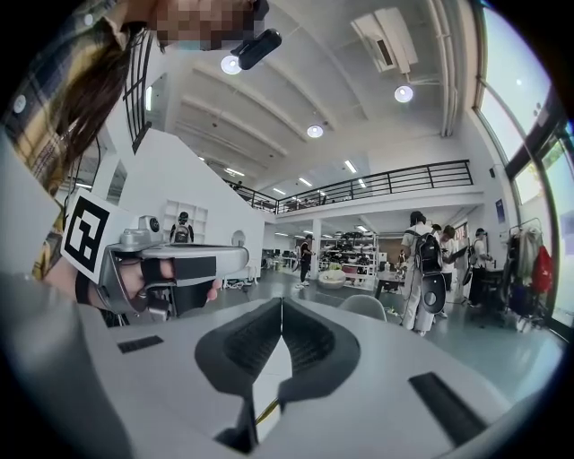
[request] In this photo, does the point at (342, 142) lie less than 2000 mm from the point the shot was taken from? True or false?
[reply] false
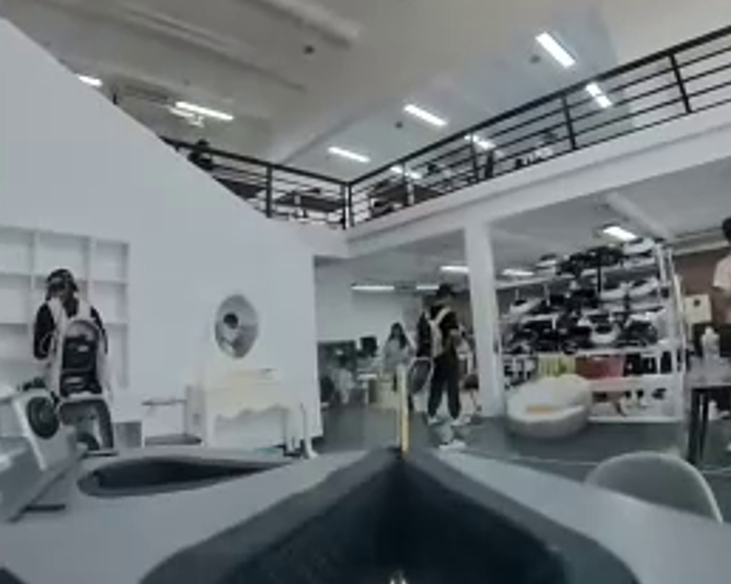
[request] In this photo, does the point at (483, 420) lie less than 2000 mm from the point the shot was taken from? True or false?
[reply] false
